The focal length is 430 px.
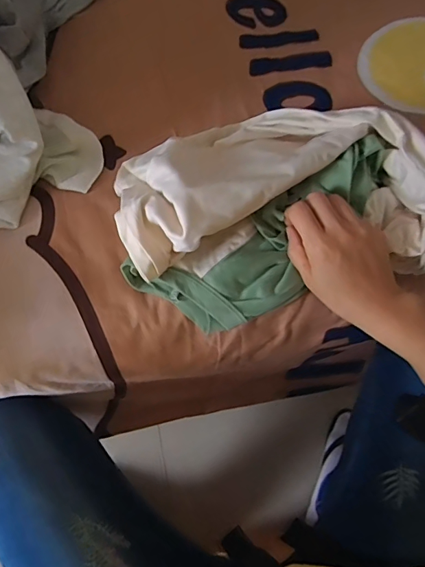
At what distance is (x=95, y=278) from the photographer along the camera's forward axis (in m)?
0.43

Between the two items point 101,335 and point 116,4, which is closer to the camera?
point 101,335

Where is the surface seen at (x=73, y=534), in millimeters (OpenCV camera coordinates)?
(-138, 247, 425)

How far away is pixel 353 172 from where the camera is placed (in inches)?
16.66

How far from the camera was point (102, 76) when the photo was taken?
541 mm

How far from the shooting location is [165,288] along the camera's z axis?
1.399ft

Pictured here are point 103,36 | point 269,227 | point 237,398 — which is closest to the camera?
point 269,227

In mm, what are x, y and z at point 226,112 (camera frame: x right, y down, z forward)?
(16, -203, 514)

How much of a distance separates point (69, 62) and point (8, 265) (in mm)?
293

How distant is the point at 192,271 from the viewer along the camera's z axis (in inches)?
16.85

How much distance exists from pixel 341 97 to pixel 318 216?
0.23 m

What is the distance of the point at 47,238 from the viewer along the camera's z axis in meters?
0.44

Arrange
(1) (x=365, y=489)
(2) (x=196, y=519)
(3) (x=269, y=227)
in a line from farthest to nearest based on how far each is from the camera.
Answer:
(2) (x=196, y=519), (1) (x=365, y=489), (3) (x=269, y=227)

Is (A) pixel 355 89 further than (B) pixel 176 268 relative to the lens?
Yes

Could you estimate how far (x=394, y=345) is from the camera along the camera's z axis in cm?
40.4

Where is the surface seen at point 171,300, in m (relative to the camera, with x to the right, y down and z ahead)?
(-0.041, 0.017, 0.428)

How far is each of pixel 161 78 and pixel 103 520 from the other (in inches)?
20.29

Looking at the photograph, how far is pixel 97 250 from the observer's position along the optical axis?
0.45 meters

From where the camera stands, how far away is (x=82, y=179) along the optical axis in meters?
0.46

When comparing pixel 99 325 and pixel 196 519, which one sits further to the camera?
pixel 196 519

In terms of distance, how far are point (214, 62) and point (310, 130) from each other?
0.18m

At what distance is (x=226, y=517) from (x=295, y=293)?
0.57 metres

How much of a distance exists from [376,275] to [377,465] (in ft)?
0.80
